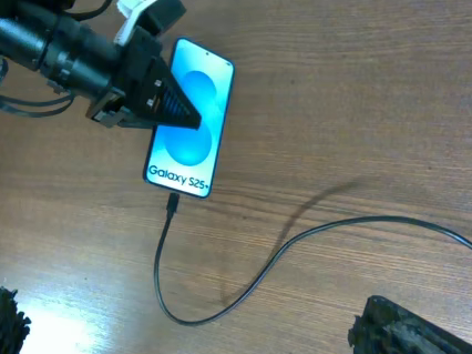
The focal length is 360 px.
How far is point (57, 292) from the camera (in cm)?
46.6
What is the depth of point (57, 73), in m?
0.293
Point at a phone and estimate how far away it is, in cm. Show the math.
Pixel: (181, 161)
Edge pixels: (175, 190), (208, 50)
Apparent size = sqrt((208 - 175)^2 + (190 - 50)^2) = 144 px
Physical size: about 15.7 cm
Distance from the camera = focal length * physical size / apparent size = 360 * 15.7 / 144 = 39.2 cm
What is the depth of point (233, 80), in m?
0.412
